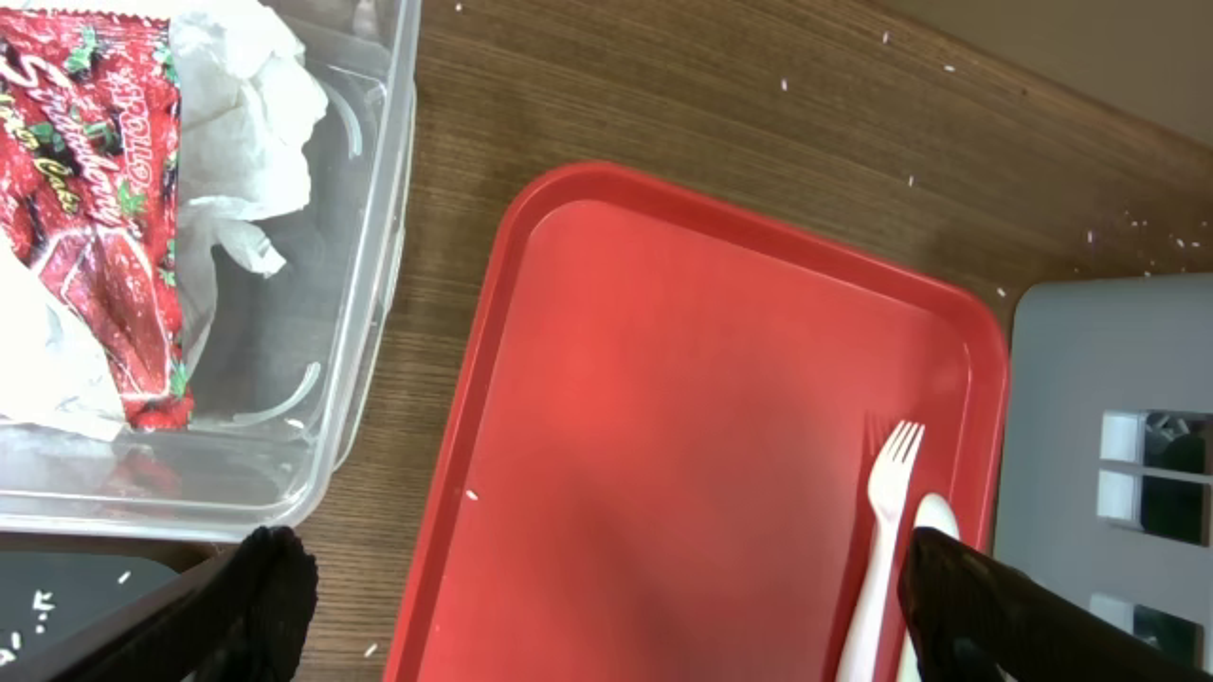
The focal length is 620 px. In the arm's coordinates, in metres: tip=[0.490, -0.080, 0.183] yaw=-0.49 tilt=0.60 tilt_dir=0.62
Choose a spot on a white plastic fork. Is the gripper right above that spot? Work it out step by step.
White plastic fork: pixel (899, 453)
Where the gripper would land: (482, 446)
Offset right in the image: about 0.226 m
Offset up in the image: about -0.007 m
Image right, in the arm's axes = (cos(yaw), sin(yaw)) = (cos(-0.49), sin(-0.49)) = (0.882, -0.471)
Image up, in the arm's axes = (-sin(yaw), cos(yaw)) = (0.471, 0.882)
Move = offset right * image right + offset up * image up = 0.226 * (0.882, -0.471) + (-0.007) * (0.471, 0.882) = (0.196, -0.113) m
Target = tip + move = (0.490, -0.080) + (0.196, -0.113) = (0.686, -0.193) m
Distance to move = sqrt(0.196^2 + (-0.113)^2) = 0.226 m
Lined up (within 0.02 m)? 0.226 >= 0.02, so no
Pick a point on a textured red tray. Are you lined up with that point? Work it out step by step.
Textured red tray: pixel (706, 358)
Where the gripper would land: (482, 446)
Offset right in the image: about 0.109 m
Offset up in the image: about 0.042 m
Image right, in the arm's axes = (cos(yaw), sin(yaw)) = (cos(-0.49), sin(-0.49)) = (0.882, -0.471)
Image up, in the arm's axes = (-sin(yaw), cos(yaw)) = (0.471, 0.882)
Move = offset right * image right + offset up * image up = 0.109 * (0.882, -0.471) + 0.042 * (0.471, 0.882) = (0.116, -0.014) m
Target = tip + move = (0.490, -0.080) + (0.116, -0.014) = (0.606, -0.094) m
Distance to move = sqrt(0.116^2 + (-0.014)^2) = 0.117 m
Lined up (within 0.02 m)? 0.117 >= 0.02, so no
